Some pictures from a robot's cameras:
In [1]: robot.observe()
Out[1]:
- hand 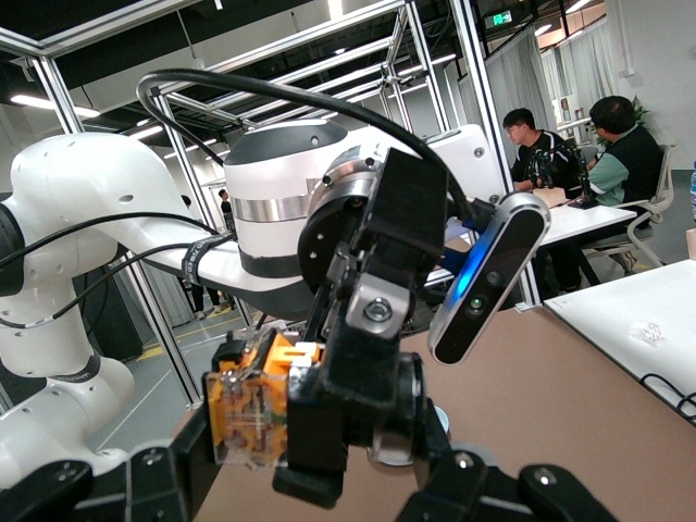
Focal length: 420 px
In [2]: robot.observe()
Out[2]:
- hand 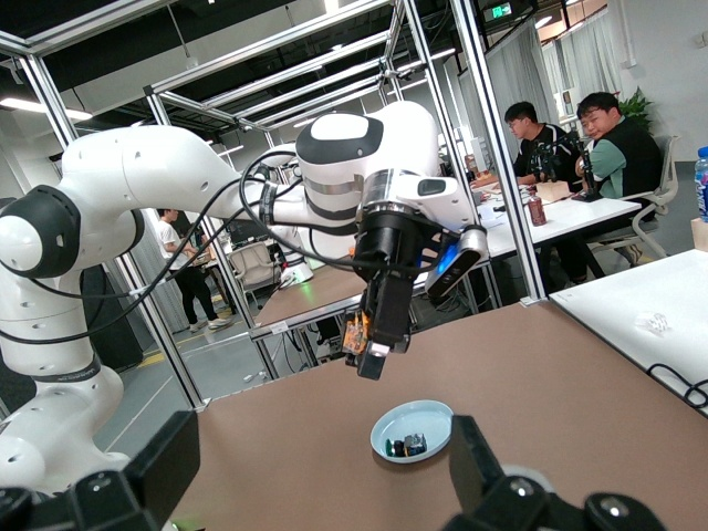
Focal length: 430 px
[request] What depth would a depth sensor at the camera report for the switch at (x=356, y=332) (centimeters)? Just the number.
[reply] 46.1
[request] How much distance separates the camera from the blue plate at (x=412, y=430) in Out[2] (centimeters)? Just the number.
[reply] 91.9
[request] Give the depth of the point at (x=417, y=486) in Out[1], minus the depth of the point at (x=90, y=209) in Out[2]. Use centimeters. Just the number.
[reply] 24.8
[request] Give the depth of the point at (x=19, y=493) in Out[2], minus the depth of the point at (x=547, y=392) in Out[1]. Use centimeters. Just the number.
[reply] -80.2
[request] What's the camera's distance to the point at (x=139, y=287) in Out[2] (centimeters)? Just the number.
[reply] 135.4
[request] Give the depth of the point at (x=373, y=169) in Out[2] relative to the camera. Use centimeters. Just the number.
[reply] 47.7
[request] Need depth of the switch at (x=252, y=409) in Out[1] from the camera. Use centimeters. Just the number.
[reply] 12.4
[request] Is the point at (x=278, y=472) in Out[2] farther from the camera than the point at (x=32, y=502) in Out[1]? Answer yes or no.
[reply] yes
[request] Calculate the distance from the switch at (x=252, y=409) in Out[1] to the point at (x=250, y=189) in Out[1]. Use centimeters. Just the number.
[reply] 19.5
